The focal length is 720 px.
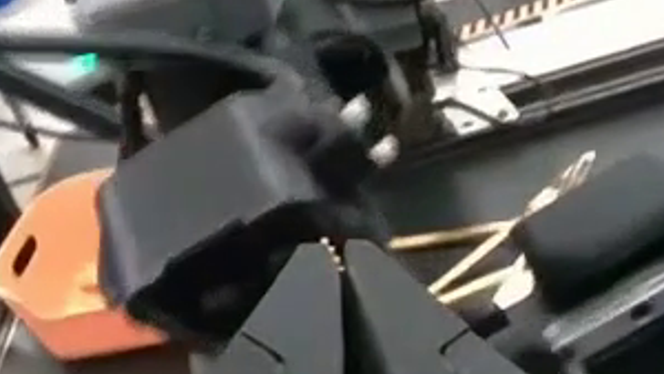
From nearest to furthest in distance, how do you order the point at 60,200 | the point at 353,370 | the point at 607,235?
the point at 353,370 < the point at 607,235 < the point at 60,200

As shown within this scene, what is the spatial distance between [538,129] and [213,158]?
492 mm

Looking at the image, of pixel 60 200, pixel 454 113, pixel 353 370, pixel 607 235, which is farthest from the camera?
pixel 454 113

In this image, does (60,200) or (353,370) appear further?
(60,200)

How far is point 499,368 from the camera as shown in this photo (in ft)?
0.235

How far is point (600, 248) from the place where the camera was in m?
0.161

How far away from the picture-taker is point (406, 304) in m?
0.085

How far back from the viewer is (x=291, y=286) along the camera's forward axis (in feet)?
0.291

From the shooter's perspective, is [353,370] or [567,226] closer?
[353,370]

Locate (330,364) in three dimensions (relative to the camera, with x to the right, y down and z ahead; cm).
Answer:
(0.0, 1.7, 7.0)

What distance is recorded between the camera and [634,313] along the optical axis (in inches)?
6.81

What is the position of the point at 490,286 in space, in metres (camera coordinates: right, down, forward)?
(0.097, 0.062, 0.464)

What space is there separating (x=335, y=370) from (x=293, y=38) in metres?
0.163

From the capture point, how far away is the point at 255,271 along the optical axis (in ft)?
0.543

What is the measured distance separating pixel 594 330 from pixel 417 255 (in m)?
0.341

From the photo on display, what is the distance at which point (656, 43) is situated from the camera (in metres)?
0.664

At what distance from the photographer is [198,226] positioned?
6.17 inches

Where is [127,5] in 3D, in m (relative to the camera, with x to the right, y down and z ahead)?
(-0.058, -0.051, 0.196)

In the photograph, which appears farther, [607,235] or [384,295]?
[607,235]

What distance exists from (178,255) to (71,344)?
1.219 feet

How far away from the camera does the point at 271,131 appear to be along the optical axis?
16.3cm

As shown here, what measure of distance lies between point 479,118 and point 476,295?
207 millimetres

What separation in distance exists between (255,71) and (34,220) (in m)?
0.408
